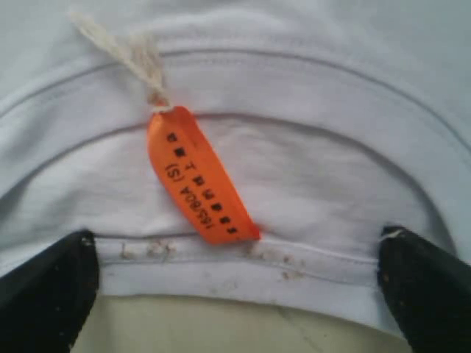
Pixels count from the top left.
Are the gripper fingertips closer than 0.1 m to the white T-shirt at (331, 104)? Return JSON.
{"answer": true}
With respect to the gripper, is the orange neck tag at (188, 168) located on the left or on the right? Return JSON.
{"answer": "left"}
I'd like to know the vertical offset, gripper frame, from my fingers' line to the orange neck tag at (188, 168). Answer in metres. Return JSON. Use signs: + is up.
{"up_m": 0.04}
